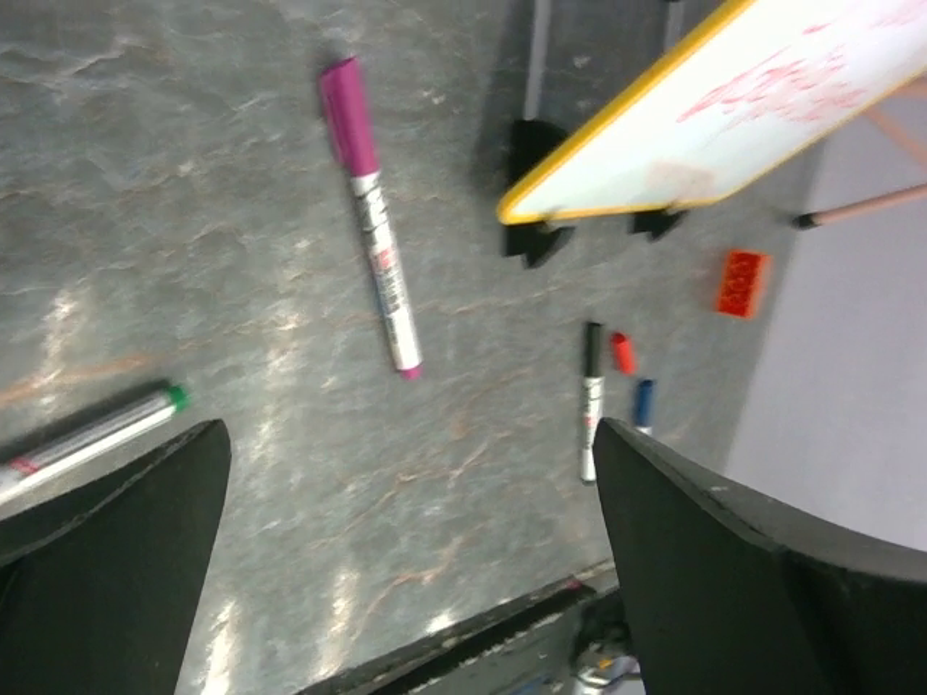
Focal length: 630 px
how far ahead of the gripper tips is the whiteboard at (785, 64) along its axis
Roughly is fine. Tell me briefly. I'd say 19 centimeters.
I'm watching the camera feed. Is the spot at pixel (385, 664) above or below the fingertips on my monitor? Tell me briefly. The spot at pixel (385, 664) appears below the fingertips in the 2D image.
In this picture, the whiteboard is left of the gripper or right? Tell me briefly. I'd say right.
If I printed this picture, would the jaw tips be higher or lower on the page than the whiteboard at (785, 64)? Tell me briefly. The jaw tips are lower in the picture.
